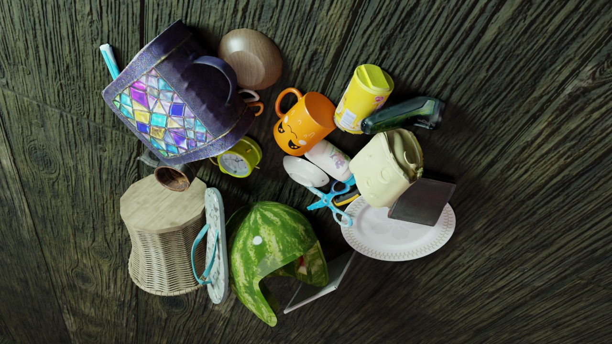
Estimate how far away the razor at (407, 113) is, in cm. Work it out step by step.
Opposite edges: (363, 120), (443, 113)
Real size parallel to the image plane ≈ 13.1 cm
Size in the image = √((443 − 363)² + (120 − 113)²) = 80 px
Focal length ≈ 440 px
Distance = focal length × real size / size in the image = 440 × 13.1 / 80 = 72.0 cm
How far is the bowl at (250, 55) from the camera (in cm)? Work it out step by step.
Opposite edges: (218, 56), (282, 57)
Real size parallel to the image plane ≈ 10.8 cm
Size in the image = √((282 − 218)² + (57 − 56)²) = 64 px
Distance = focal length × real size / size in the image = 440 × 10.8 / 64 = 74.2 cm
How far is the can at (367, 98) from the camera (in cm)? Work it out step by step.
Opposite edges: (380, 67), (341, 129)
Real size parallel to the image plane ≈ 12.2 cm
Size in the image = √((380 − 341)² + (129 − 67)²) = 73 px
Distance = focal length × real size / size in the image = 440 × 12.2 / 73 = 73.5 cm
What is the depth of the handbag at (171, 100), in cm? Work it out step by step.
Opposite edges: (137, 53), (231, 147)
Real size parallel to the image plane ≈ 23.0 cm
Size in the image = √((231 − 137)² + (147 − 53)²) = 133 px
Distance = focal length × real size / size in the image = 440 × 23.0 / 133 = 76.1 cm
